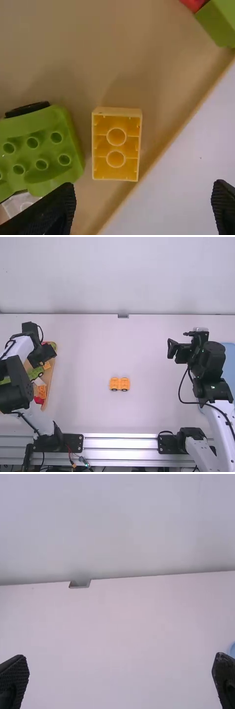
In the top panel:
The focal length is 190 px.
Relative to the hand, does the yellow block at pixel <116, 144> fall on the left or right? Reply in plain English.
Left, I think.
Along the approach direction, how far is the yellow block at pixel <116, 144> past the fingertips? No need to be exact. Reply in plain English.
I'd say 39mm.
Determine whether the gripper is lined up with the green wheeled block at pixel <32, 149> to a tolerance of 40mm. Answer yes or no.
No.
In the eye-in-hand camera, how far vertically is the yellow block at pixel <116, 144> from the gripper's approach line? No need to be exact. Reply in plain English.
Approximately 2mm up.
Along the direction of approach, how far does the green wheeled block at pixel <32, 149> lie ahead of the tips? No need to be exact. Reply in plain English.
Approx. 37mm.
